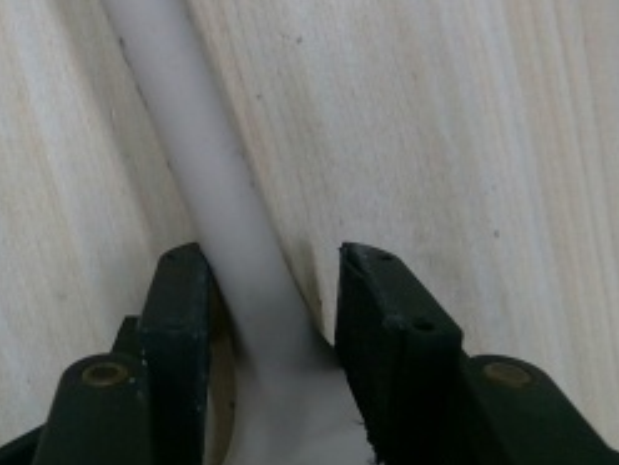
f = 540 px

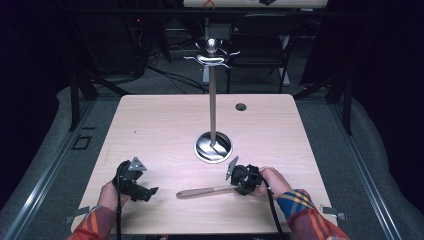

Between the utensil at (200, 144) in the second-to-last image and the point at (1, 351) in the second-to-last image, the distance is 6cm.
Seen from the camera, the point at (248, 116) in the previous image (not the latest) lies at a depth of 11cm.
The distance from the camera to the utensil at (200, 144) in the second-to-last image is 11cm.
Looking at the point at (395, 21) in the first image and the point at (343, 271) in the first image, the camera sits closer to the point at (343, 271) in the first image.
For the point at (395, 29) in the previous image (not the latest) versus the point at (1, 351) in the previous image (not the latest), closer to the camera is the point at (1, 351) in the previous image (not the latest).
